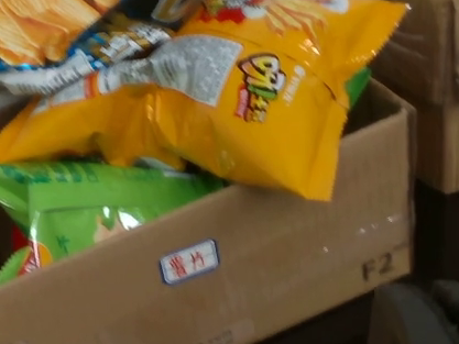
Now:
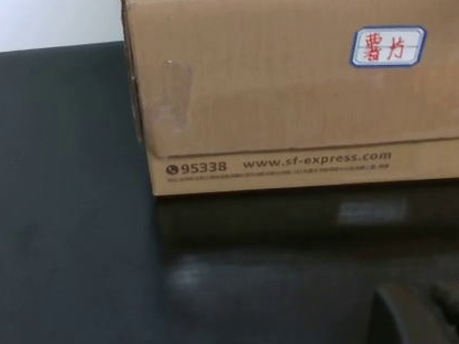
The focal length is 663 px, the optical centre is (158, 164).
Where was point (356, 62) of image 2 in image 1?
[168, 281]
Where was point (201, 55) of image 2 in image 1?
[32, 326]
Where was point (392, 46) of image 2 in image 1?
[193, 260]
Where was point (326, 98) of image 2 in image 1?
[156, 315]
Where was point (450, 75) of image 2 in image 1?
[249, 261]
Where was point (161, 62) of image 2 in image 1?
out of view
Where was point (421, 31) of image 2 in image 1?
[211, 241]
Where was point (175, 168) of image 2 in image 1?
out of view
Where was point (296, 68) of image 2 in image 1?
[120, 304]
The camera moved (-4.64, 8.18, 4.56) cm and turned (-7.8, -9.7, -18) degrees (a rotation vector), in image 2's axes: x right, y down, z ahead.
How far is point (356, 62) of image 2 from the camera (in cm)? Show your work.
Match in image 1: (168, 281)
Lens distortion: small
Without the rotation = (168, 281) rotated by (7.8, 9.7, 18) degrees = (256, 207)
Shift in y = 207 - 62 = 145 px
Pixels from centre = 207 - 164 = 43 px
Depth = (focal length * move down - pixels from centre * move ahead) / shift = (663 * 8.18 - 43 * 4.56) / 145 = (5423.34 - 196.08) / 145 = 5227.26 / 145 = 36.1 cm
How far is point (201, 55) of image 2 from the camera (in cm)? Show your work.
Match in image 1: (32, 326)
Lens distortion: small
Without the rotation = (32, 326) rotated by (7.8, 9.7, 18) degrees = (117, 204)
Shift in y = 204 - 55 = 149 px
Pixels from centre = 204 - 164 = 40 px
Depth = (focal length * move down - pixels from centre * move ahead) / shift = (663 * 8.18 - 40 * 4.56) / 149 = (5423.34 - 182.4) / 149 = 5240.94 / 149 = 35.2 cm
